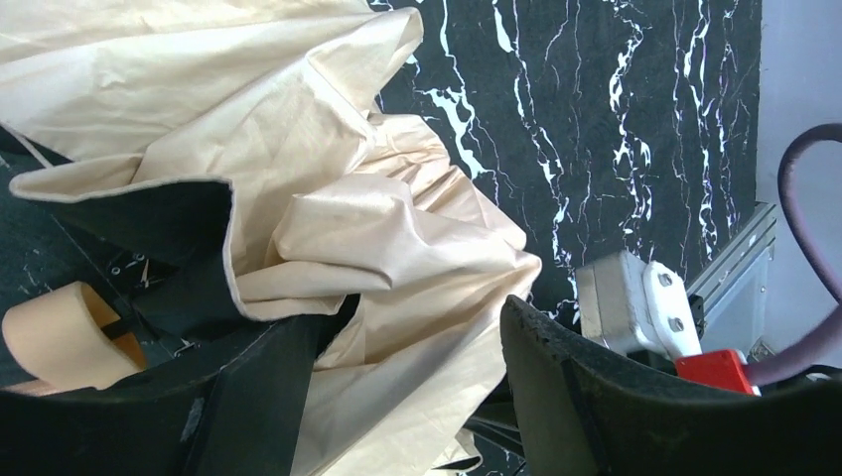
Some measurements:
Is the fabric at (x=188, y=89) less than 5.3 cm from where the fingers end? Answer: No.
